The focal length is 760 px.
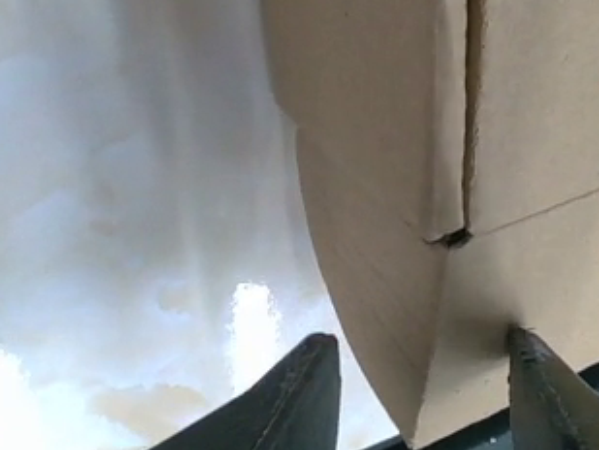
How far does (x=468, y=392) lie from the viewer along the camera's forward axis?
0.147 meters

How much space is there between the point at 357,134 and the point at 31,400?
94 millimetres

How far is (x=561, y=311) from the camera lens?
14.5cm

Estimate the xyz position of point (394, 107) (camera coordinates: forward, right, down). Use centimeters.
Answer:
(11.2, 1.4, -1.7)

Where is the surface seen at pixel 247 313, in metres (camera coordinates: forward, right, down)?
(0.185, -0.012, 0.021)

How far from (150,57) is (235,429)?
78 mm

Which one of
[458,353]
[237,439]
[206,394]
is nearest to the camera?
[237,439]

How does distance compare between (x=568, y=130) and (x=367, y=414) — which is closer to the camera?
(x=568, y=130)

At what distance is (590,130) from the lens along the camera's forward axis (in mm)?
118

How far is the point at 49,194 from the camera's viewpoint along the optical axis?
150 millimetres

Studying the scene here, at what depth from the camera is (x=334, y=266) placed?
16.7cm

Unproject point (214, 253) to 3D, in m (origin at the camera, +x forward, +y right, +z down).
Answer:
(0.172, -0.018, 0.006)

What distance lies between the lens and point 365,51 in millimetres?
114

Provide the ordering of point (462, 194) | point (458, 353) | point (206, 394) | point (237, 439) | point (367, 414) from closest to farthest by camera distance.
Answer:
point (237, 439), point (462, 194), point (458, 353), point (206, 394), point (367, 414)

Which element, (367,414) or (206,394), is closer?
(206,394)

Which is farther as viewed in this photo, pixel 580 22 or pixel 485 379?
pixel 485 379

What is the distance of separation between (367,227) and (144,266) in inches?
2.09

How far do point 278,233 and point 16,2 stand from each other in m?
0.073

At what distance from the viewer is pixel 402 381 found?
0.148 meters

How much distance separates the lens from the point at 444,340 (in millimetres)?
132

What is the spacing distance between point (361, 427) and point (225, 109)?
0.376 feet

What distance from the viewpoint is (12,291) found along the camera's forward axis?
0.156 meters

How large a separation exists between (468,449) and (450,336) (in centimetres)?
14.5
